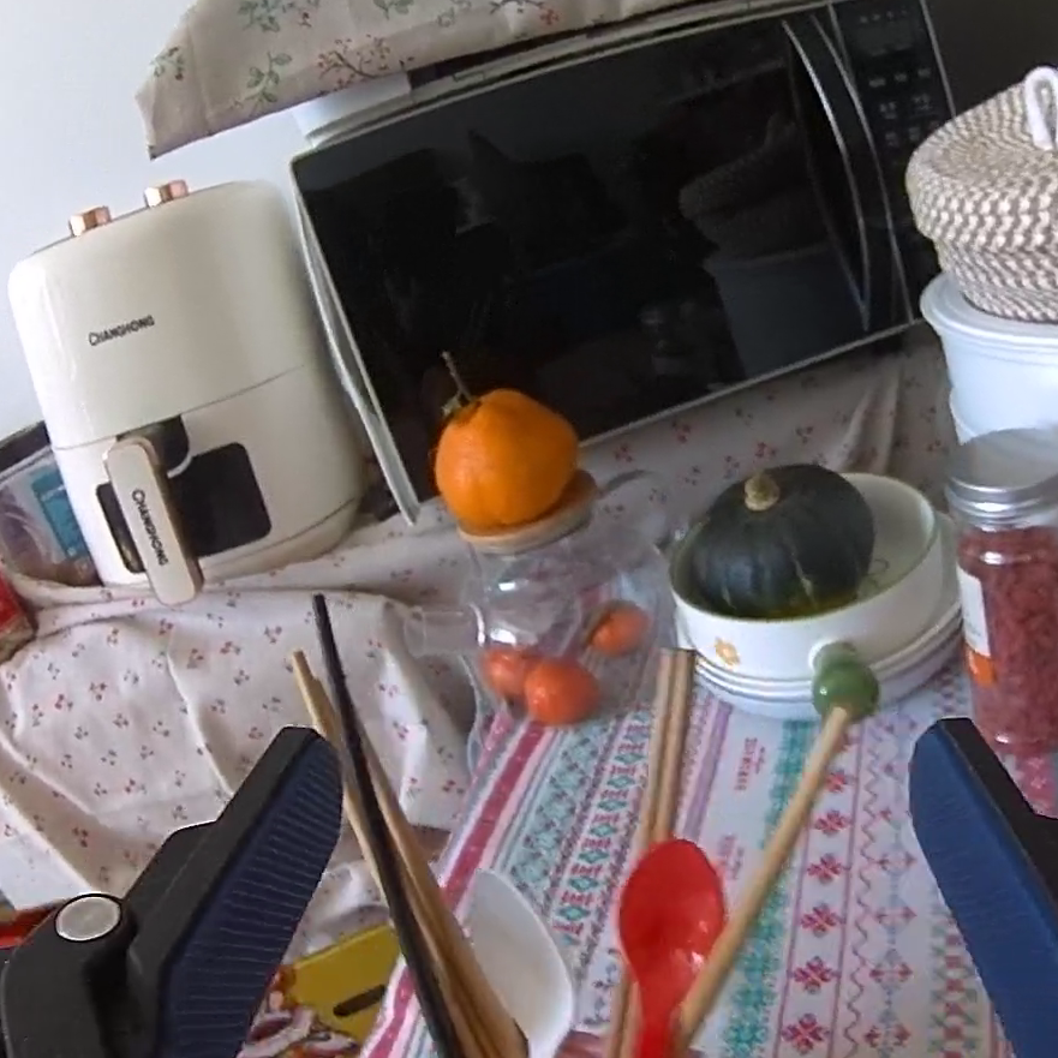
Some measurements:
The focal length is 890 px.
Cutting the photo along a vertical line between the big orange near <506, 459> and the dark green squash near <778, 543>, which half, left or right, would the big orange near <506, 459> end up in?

Left.

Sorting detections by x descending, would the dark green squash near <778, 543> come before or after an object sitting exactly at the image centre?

Before.

